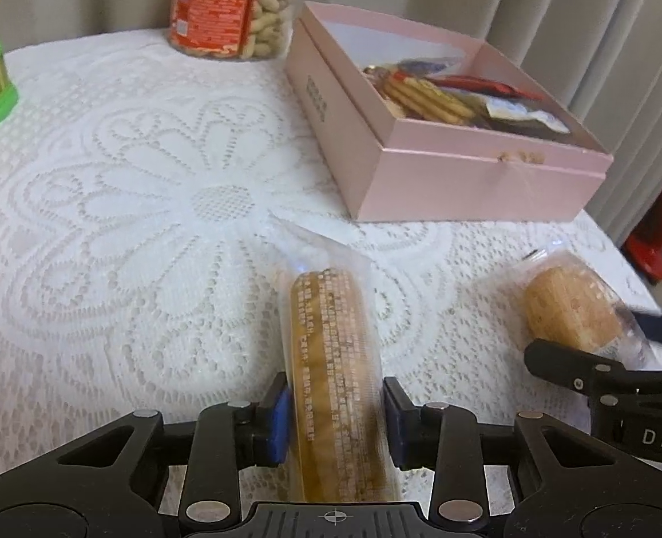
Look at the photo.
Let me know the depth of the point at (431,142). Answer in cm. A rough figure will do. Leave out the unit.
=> 21
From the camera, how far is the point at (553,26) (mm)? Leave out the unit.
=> 448
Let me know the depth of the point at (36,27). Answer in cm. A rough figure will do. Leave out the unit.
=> 31
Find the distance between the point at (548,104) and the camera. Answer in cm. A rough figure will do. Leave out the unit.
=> 31
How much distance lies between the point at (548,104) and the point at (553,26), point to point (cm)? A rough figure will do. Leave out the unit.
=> 26
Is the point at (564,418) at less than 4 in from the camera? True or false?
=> False.
